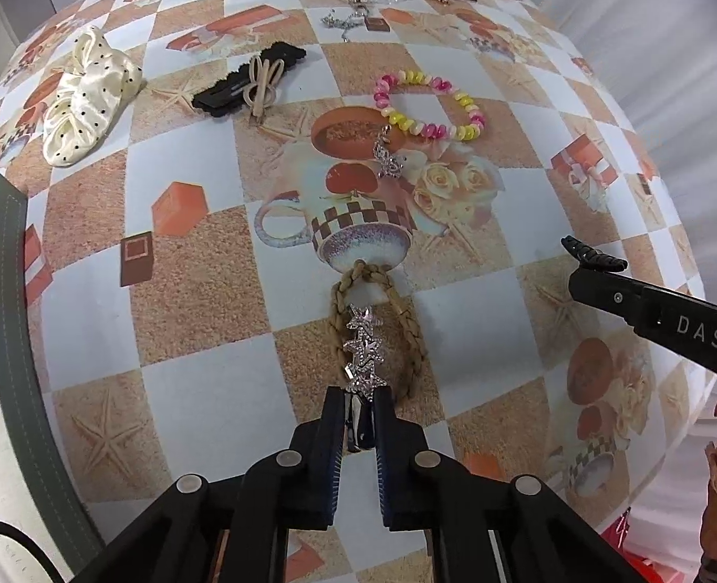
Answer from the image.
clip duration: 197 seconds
Of the two, pixel (585, 241) and pixel (530, 432), which is closest to the camera? Tell me briefly. Answer: Looks like pixel (530, 432).
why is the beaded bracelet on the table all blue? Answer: it isn't blue, its beads are mostly pink and yellow.
what is distance of the point seen at (364, 348) to the camera
I need it in m. Tell me briefly. Answer: Around 0.131 m.
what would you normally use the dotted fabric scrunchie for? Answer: tying back hair
distance from camera to pixel (199, 107)? I need it in m. Tell me briefly. Answer: 0.147 m or so.
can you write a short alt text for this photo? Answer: a black gripper reaches toward a braided loop with silver stars on a table scattered with hair accessories and jewelry.
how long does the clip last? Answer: 197 seconds
